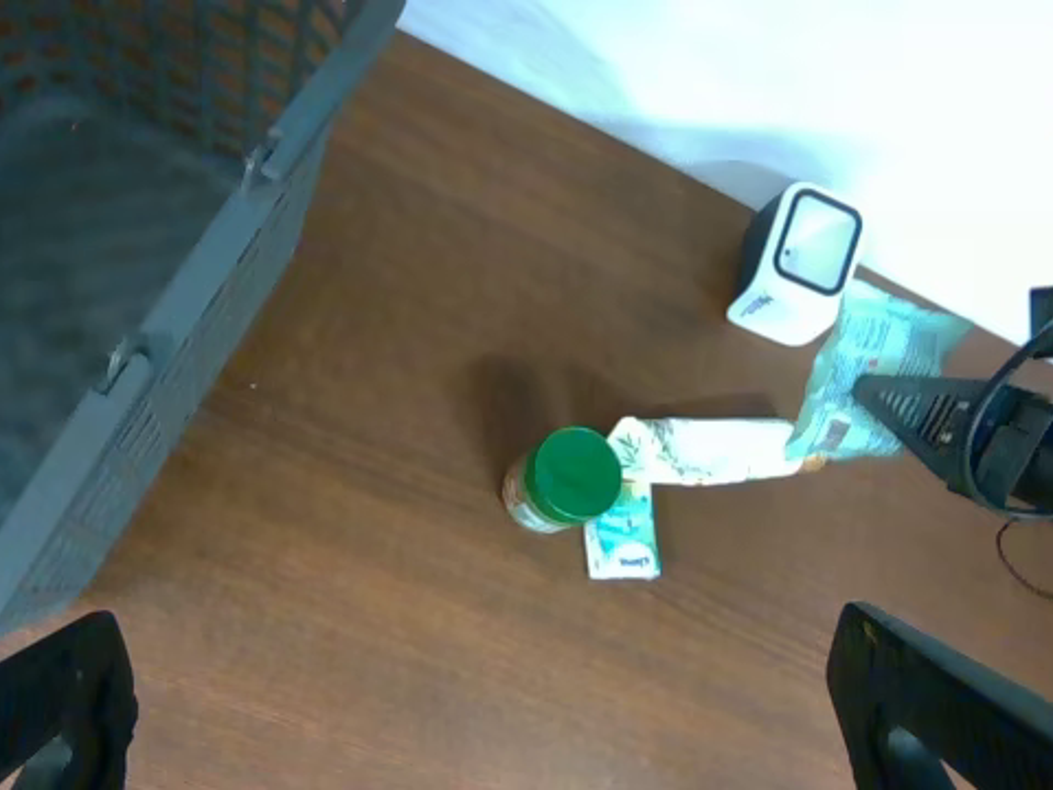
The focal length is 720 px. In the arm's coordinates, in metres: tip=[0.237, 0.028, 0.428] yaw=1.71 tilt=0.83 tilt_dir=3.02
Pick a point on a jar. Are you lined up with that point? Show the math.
Jar: at (562, 479)
Spot straight below the gripper: (314, 645)
Gap right in the image ≈ 0.156 m
Gap up in the image ≈ 0.111 m
Image right, in the arm's axes = (cos(yaw), sin(yaw)) = (cos(1.71), sin(1.71)) = (-0.139, 0.990)
Image up, in the arm's axes = (-sin(yaw), cos(yaw)) = (-0.990, -0.139)
Move = gap right * image right + gap up * image up = 0.156 * (-0.139, 0.990) + 0.111 * (-0.990, -0.139) = (-0.132, 0.139) m
Target = tip + move = (0.237, 0.028) + (-0.132, 0.139) = (0.105, 0.167) m
Distance to move = sqrt((-0.132)^2 + 0.139^2) = 0.192 m
Lined up (within 0.02 m)? 0.192 >= 0.02, so no
